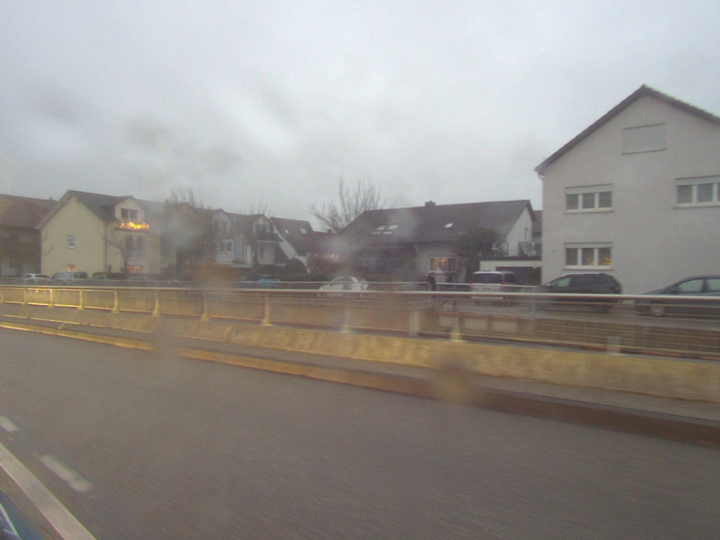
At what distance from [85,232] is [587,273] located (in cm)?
4573

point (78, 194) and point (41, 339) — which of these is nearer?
point (41, 339)

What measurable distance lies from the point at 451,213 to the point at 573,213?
63.8 ft

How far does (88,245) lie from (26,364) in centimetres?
4396

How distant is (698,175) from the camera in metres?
20.6

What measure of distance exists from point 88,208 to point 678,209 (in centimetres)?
4811

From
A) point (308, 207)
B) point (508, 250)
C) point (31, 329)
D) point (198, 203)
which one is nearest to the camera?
point (31, 329)

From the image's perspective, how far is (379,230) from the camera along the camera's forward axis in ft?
68.1

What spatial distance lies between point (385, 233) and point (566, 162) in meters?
10.5

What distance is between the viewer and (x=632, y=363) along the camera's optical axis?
12.3 m

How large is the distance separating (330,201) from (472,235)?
16.4 m

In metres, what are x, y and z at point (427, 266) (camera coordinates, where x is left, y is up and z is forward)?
(-5.75, 0.32, 40.16)

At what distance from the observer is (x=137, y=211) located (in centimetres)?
4898

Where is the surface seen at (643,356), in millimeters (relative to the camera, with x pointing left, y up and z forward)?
(-7408, -2175, 12177)

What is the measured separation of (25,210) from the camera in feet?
193

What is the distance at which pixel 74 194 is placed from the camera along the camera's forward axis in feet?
157

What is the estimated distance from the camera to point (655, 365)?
11965 mm

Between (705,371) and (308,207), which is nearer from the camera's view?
(705,371)

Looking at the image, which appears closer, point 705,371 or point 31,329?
point 705,371

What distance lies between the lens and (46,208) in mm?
59567

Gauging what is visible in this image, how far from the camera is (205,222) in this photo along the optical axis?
46.2 meters

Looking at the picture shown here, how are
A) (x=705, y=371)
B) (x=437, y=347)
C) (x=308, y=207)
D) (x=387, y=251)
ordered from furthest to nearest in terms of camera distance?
(x=387, y=251) → (x=308, y=207) → (x=437, y=347) → (x=705, y=371)

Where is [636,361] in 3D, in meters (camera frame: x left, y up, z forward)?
(-7.26, -2.34, 12.27)
